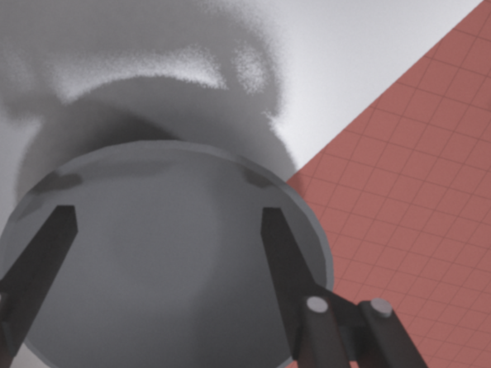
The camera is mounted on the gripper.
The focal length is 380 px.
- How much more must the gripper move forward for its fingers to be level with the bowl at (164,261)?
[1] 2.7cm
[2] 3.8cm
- [2]
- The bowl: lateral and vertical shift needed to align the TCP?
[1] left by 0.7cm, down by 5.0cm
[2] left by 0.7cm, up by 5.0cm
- [1]
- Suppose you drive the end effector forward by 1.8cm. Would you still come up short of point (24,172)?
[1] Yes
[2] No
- [1]
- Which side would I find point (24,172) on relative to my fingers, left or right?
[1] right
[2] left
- [2]
